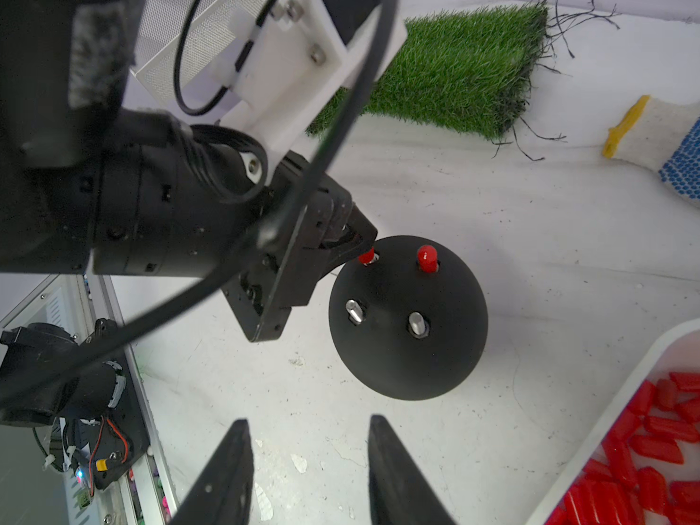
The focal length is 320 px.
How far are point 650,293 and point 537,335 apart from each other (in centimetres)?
8.7

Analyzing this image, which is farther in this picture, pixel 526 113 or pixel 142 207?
pixel 526 113

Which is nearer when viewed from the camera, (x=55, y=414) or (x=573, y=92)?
(x=55, y=414)

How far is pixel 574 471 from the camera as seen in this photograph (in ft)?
0.656

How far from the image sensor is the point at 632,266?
29.9 cm

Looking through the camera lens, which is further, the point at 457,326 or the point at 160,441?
the point at 160,441

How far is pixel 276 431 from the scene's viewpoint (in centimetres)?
31.1

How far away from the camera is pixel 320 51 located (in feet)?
0.400

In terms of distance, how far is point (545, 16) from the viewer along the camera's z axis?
0.421 m

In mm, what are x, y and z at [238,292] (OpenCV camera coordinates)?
(-51, 12, 137)

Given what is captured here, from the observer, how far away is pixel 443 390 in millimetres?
228

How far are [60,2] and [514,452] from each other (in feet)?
1.067

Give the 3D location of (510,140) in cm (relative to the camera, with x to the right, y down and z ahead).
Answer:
(17.5, -12.8, 38.1)

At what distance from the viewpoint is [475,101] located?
14.19 inches

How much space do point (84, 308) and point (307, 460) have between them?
0.440 metres

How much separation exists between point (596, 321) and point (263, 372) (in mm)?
303

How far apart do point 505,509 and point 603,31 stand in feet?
1.575

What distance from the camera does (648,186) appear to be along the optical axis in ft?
1.059

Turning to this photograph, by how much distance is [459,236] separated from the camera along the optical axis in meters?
0.349

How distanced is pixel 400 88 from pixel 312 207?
0.348 m

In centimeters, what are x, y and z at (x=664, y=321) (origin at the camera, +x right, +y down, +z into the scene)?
(23.3, 4.1, 27.8)

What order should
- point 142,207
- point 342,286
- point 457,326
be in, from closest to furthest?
point 142,207 → point 457,326 → point 342,286

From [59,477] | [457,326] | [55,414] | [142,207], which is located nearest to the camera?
[142,207]
